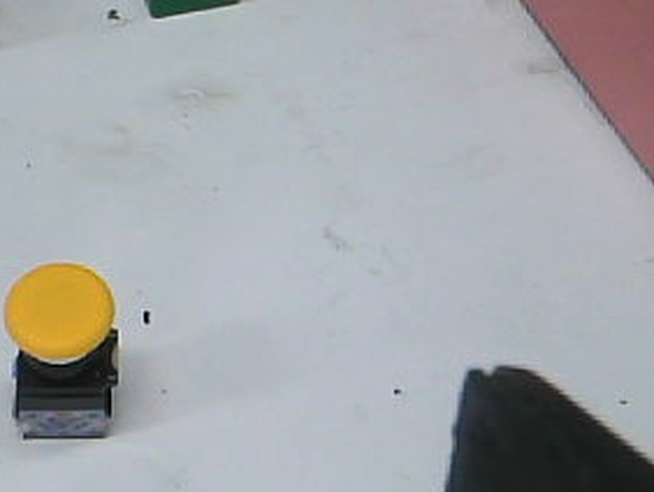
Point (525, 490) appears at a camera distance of 3.9 inches.
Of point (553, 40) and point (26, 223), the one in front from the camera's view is point (26, 223).
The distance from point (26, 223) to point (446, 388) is 7.6 inches.
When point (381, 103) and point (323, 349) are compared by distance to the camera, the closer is point (323, 349).
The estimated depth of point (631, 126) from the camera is 21.8 inches.
